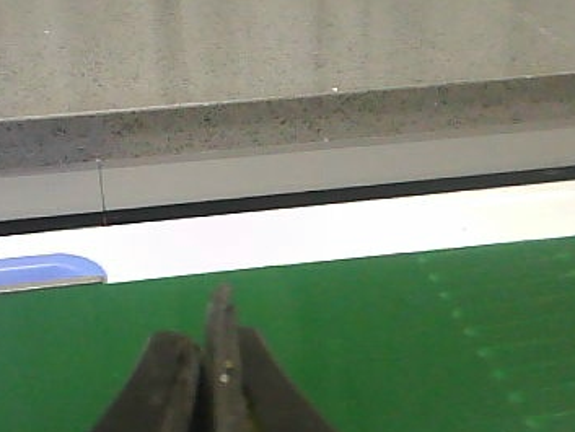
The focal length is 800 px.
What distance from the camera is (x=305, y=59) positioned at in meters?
0.642

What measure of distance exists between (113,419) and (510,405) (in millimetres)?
296

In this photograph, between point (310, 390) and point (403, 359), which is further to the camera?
point (403, 359)

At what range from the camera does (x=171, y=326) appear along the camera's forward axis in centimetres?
38.6

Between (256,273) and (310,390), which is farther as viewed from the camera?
(256,273)

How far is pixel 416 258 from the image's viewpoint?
1.453ft

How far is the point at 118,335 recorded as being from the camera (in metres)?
0.383

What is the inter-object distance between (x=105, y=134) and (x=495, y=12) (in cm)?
37.8

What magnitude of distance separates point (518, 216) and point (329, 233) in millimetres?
139

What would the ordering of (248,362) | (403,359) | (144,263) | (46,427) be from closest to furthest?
(248,362), (46,427), (403,359), (144,263)

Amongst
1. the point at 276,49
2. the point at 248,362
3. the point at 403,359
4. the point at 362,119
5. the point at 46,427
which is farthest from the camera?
the point at 276,49

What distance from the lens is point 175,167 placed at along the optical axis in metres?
0.587

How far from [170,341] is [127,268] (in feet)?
1.505

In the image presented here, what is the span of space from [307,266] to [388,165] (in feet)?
0.703

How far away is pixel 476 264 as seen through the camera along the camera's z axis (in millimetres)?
438

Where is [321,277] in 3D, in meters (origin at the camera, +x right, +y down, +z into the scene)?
(0.018, 0.033, 0.428)

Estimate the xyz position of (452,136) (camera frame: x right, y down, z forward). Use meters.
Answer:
(0.124, -0.061, 0.626)

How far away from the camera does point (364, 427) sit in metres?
0.337

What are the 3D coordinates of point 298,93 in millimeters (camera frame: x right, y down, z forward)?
(8, -88, 579)

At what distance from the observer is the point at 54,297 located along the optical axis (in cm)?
40.5

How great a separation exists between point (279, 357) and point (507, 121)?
0.334m

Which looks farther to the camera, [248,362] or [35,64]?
[35,64]

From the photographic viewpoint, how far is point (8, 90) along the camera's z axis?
0.580 meters
